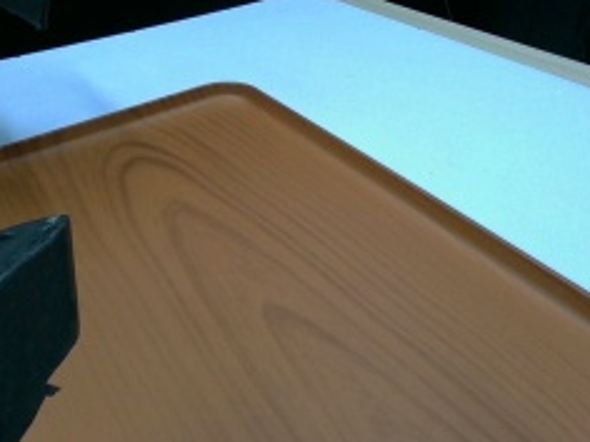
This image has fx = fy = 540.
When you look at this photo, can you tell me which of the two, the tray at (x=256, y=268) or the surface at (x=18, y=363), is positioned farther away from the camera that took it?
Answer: The tray at (x=256, y=268)
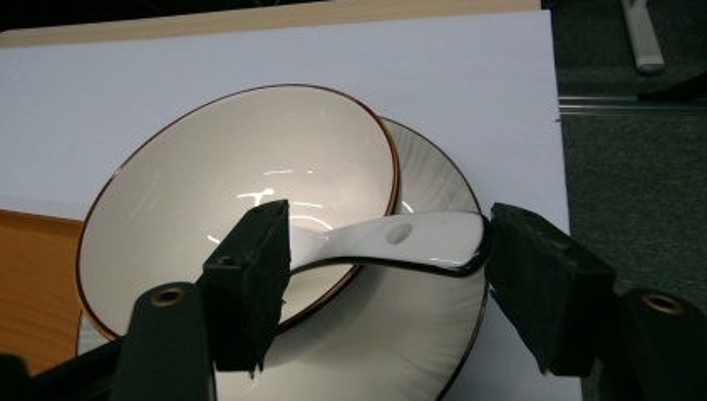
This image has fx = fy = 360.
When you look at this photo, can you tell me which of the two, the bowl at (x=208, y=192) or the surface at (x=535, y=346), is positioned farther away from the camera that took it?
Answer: The bowl at (x=208, y=192)
